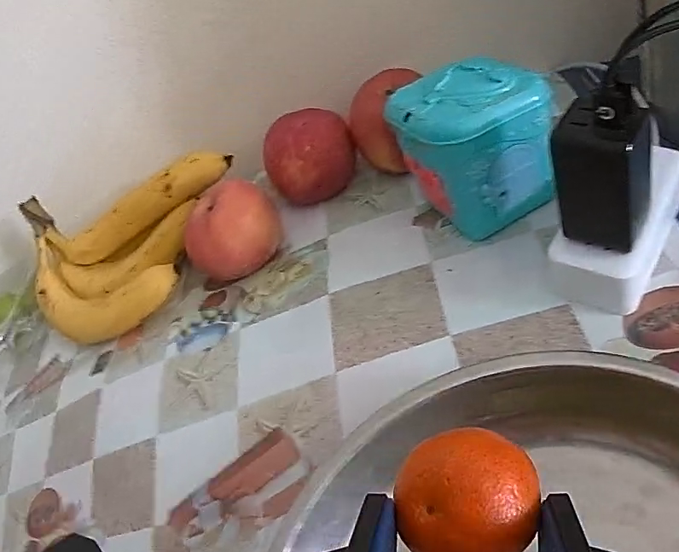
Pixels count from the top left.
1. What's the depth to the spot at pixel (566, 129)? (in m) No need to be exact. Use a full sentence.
In this image, the depth of the spot at pixel (566, 129) is roughly 0.21m.
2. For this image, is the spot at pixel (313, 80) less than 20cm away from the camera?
No
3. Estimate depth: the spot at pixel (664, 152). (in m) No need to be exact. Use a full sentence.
The depth of the spot at pixel (664, 152) is 0.27m.
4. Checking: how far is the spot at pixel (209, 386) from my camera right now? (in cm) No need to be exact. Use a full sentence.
The spot at pixel (209, 386) appears at a camera distance of 33cm.
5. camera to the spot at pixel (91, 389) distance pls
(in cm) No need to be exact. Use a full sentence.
In camera coordinates, the spot at pixel (91, 389) has a depth of 39cm.
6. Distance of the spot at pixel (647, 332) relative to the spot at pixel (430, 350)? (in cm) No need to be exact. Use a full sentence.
As the crow flies, the spot at pixel (430, 350) to the spot at pixel (647, 332) is 11cm.
